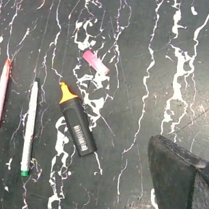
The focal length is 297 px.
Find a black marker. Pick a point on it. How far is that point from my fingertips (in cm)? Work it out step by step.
Where the fingertips would meet: pixel (63, 141), depth ≈ 14.9 cm
Black marker: pixel (76, 119), depth ≈ 37.8 cm
Forward = object depth - fingertip depth = 37.8 - 14.9 = 22.9 cm
Right of the fingertips ≈ 0.5 cm
Down from the fingertips ≈ 0.0 cm
Distance = sqrt(forward^2 + right^2 + down^2) = sqrt(22.9^2 + 0.5^2 + 0.0^2) = 22.9 cm
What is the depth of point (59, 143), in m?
0.396
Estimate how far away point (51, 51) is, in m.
0.415
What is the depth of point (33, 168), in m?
0.406
